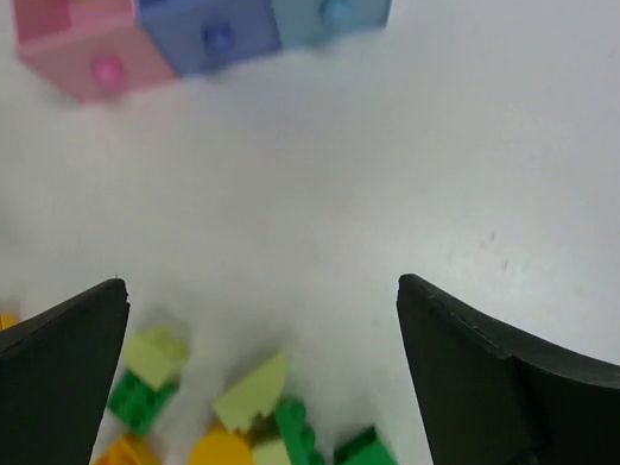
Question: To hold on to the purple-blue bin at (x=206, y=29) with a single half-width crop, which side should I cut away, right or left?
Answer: Right

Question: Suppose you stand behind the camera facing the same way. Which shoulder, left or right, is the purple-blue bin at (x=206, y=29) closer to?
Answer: Left

